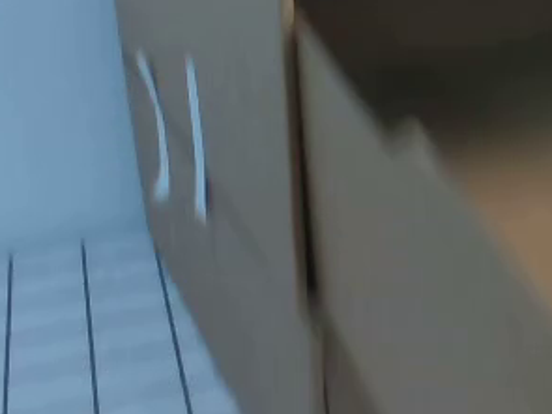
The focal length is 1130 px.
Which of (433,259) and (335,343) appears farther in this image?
(335,343)

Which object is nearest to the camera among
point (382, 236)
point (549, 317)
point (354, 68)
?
point (549, 317)

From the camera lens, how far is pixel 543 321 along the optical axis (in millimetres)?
227

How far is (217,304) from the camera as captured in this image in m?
0.552

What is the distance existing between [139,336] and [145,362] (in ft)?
0.085

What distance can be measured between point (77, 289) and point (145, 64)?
0.168 m

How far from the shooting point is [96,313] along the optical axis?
0.669m

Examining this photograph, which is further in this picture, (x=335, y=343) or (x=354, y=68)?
(x=354, y=68)

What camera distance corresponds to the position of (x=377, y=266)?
32.3 centimetres

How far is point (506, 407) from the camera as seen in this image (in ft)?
0.840

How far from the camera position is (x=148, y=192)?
706 mm

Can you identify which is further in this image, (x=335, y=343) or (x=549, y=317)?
(x=335, y=343)

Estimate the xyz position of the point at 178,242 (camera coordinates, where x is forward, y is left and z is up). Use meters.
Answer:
(0.634, 0.054, -0.020)

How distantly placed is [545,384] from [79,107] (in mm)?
509

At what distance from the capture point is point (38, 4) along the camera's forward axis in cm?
66.1

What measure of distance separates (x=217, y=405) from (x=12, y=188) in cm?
22.1

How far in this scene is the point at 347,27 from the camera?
1.893ft

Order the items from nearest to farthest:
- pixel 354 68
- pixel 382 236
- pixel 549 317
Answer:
pixel 549 317, pixel 382 236, pixel 354 68

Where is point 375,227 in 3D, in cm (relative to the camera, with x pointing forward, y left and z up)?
(31.4, -2.7, -0.6)

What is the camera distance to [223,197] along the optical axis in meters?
0.478

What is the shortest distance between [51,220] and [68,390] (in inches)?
6.34

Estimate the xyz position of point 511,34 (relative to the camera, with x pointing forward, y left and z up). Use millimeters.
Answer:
(601, -127, 92)

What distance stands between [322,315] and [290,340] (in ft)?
0.105
